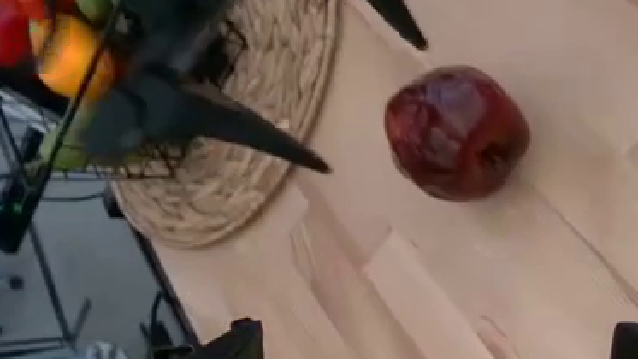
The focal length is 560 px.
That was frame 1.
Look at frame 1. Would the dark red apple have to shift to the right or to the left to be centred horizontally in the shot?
left
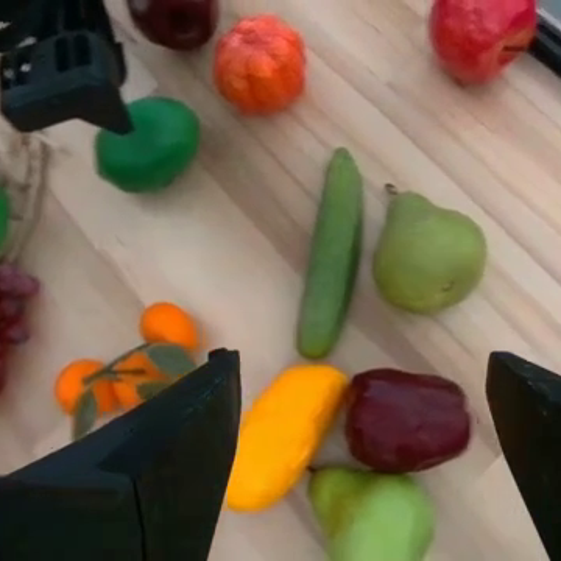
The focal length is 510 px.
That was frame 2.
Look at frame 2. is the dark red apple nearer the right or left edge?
right
